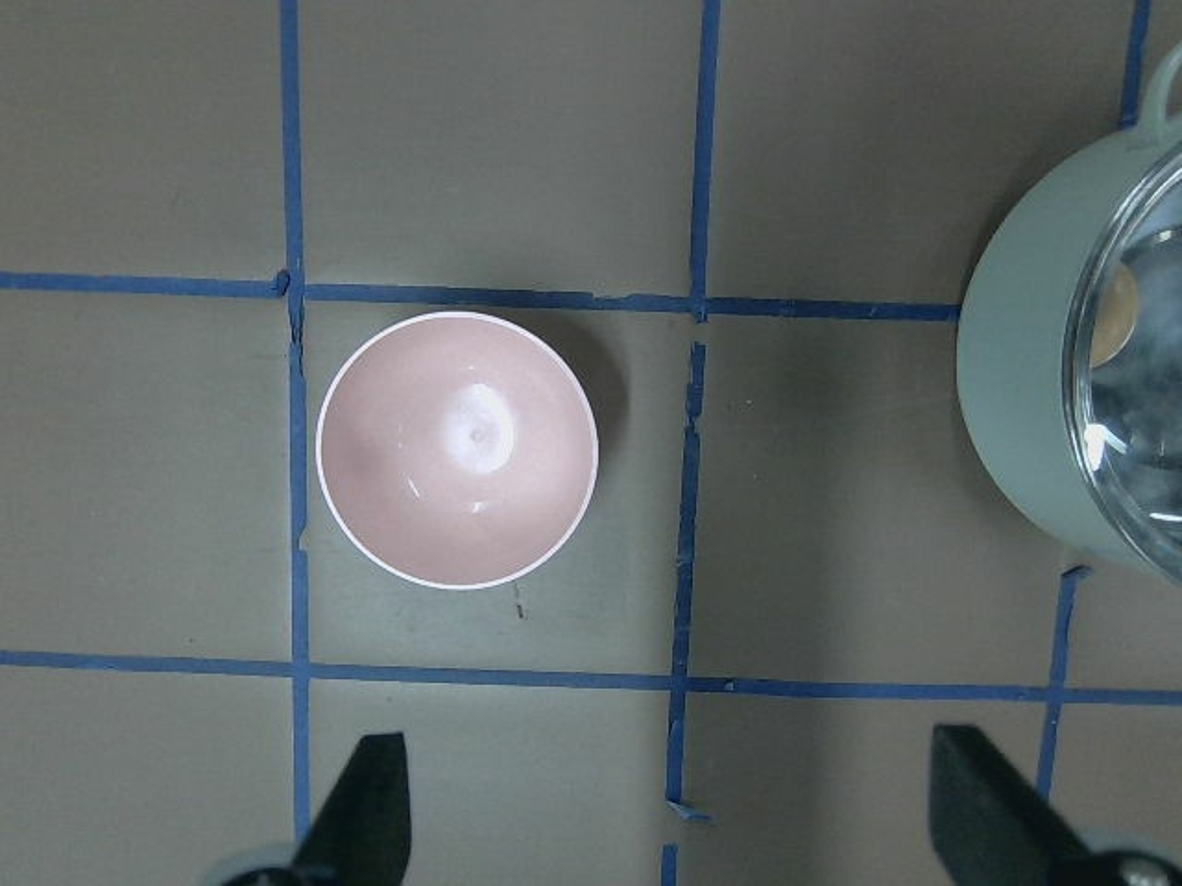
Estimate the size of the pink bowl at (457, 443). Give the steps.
Physical size ≈ 14.7 cm
Edges: (316, 450), (597, 450)
Size in the image = 597 - 316 = 281 px
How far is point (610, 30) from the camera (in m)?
0.479
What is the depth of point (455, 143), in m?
0.489
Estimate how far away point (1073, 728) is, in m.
0.541
